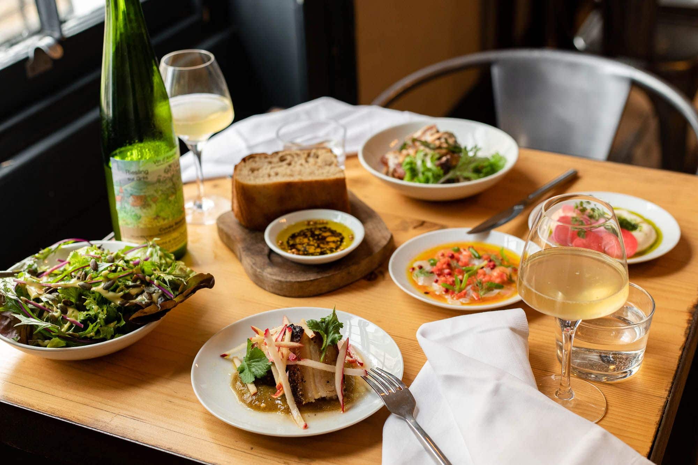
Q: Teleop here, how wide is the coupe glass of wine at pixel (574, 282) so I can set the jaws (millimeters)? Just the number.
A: 97
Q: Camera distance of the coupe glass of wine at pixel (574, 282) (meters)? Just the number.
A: 0.883
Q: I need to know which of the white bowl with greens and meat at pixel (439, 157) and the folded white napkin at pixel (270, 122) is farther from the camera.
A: folded white napkin
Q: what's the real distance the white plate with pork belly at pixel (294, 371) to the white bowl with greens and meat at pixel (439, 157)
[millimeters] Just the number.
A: 459
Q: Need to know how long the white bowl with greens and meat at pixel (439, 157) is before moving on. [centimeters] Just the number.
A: 20.8
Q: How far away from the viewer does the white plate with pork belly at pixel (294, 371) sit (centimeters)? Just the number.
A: 91.7
